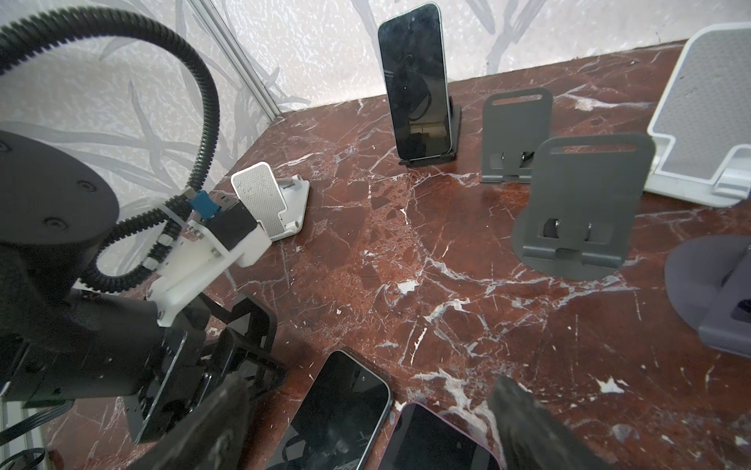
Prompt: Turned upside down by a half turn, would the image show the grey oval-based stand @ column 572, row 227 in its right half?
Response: No.

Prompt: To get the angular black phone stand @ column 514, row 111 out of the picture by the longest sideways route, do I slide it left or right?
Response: Left.

